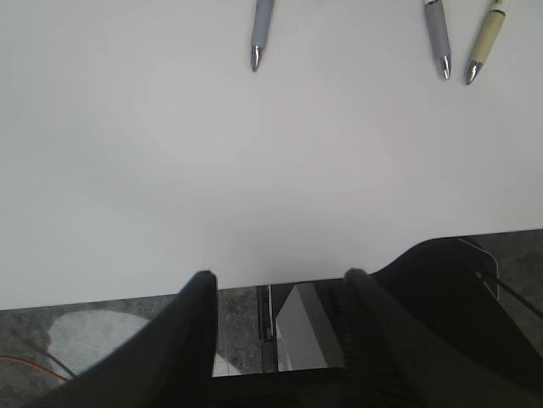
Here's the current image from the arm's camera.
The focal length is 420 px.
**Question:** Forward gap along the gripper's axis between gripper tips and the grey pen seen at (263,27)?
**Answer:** 21.3 centimeters

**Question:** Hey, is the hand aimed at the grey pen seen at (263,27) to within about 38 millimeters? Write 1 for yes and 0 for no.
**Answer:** 0

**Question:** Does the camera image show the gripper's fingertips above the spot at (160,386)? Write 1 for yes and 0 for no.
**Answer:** 1

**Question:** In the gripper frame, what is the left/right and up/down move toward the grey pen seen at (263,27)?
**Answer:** 1.0 centimeters left / 7.4 centimeters up

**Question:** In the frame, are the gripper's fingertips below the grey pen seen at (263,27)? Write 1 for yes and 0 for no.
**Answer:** 1

